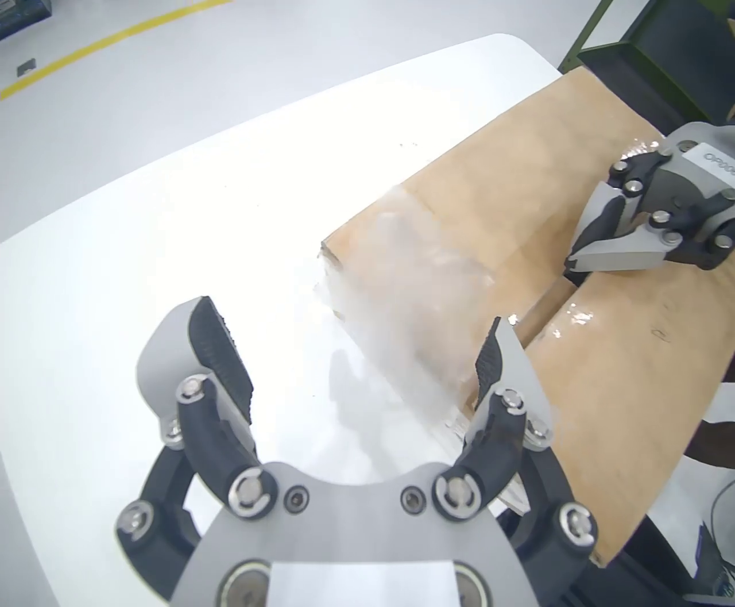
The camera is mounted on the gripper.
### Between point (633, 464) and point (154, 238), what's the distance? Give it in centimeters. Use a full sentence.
The 3D distance between point (633, 464) and point (154, 238) comes to 49.6 cm.

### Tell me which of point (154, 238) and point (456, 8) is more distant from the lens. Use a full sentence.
When point (154, 238) and point (456, 8) are compared by camera distance, the farther is point (456, 8).

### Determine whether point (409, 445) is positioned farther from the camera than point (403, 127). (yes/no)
no

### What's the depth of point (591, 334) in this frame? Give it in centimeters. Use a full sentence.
The estimated depth of point (591, 334) from the camera is 15.6 cm.

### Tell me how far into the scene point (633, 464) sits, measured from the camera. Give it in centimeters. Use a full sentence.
In this image, the depth of point (633, 464) is roughly 14.0 cm.

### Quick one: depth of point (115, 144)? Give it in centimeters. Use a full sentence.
Point (115, 144) is at a depth of 115.9 cm.

